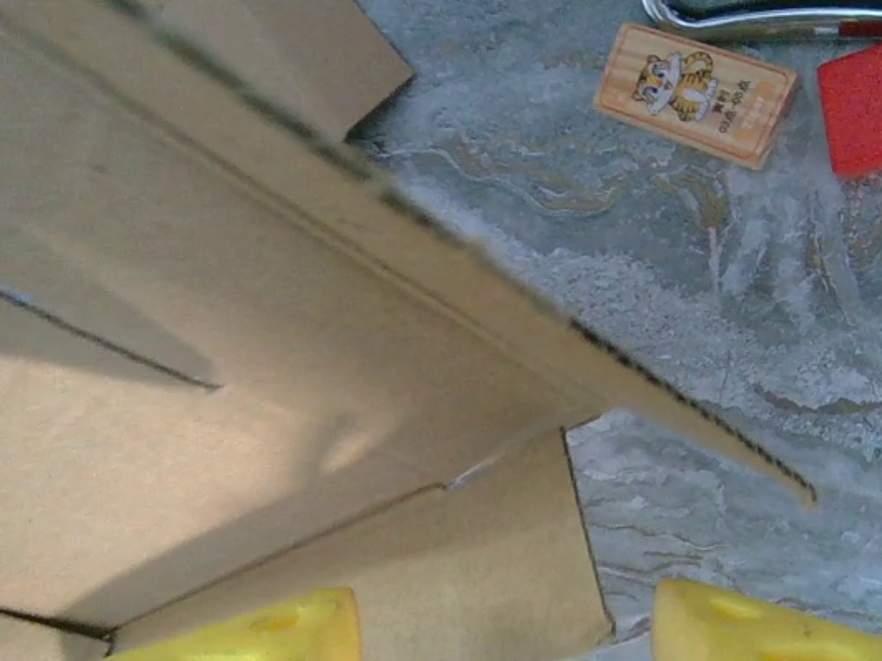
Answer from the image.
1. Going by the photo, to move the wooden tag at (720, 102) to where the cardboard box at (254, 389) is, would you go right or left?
left
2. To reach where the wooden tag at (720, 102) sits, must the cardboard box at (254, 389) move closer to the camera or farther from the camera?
farther
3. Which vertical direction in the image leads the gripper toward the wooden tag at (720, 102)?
up
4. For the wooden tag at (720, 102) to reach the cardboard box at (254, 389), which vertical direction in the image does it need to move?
down
